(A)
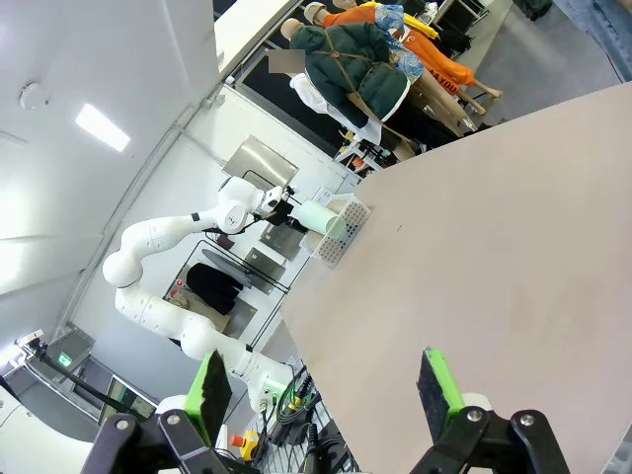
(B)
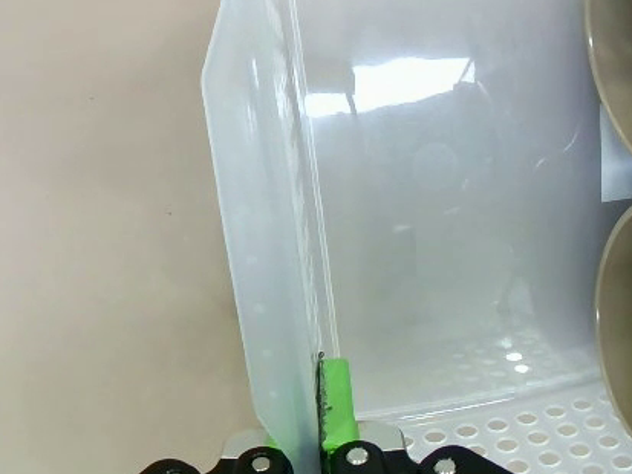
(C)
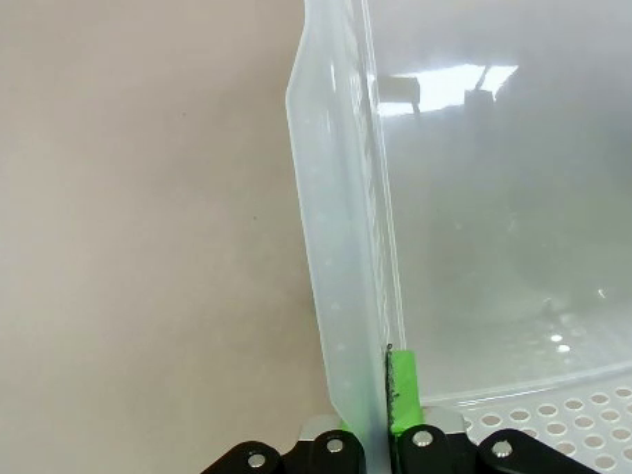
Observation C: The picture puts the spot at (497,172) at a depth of 0.184 m.
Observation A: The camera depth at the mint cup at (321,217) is 1.031 m.
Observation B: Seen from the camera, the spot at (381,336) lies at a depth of 0.208 m.
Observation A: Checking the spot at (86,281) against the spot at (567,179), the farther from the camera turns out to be the spot at (86,281).
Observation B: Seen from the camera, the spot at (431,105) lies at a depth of 0.186 m.
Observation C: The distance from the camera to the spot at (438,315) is 0.203 m.
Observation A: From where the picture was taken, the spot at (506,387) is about 0.287 m away.
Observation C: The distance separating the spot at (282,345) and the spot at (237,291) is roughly 0.031 m.
